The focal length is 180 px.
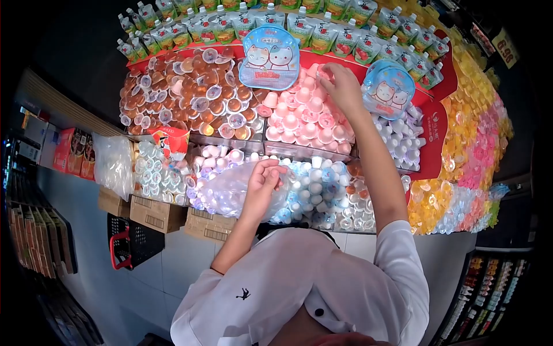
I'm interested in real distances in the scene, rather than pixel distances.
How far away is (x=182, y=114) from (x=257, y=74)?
0.275 metres

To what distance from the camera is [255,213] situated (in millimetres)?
365

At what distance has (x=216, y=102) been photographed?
18.63 inches

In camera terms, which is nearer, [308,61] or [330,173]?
[308,61]

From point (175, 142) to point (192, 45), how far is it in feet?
1.069

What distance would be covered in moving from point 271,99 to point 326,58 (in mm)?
210

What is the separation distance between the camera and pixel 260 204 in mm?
360

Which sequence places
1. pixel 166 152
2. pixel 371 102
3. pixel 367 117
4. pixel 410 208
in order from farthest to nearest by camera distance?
pixel 410 208 → pixel 166 152 → pixel 371 102 → pixel 367 117

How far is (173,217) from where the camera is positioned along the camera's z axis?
2.996 ft

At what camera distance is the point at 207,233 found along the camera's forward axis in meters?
1.013

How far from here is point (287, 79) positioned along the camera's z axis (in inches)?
16.87

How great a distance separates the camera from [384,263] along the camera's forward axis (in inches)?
9.87

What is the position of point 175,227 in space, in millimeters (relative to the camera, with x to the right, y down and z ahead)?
(-626, 354, 962)

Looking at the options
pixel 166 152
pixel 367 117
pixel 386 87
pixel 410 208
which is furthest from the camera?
pixel 410 208

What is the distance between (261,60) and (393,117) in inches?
17.89

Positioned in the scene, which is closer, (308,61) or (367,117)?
(367,117)

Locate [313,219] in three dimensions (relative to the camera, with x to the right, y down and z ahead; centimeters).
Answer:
(14.9, 18.2, 64.8)

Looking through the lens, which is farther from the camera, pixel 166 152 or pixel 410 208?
pixel 410 208

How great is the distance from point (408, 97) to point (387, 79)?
10.1cm

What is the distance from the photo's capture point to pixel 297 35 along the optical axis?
37.3 cm

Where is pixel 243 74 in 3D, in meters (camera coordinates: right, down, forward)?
(-0.083, -0.259, 0.419)

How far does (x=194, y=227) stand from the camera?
1.008 m

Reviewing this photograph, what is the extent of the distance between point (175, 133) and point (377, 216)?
23.39 inches
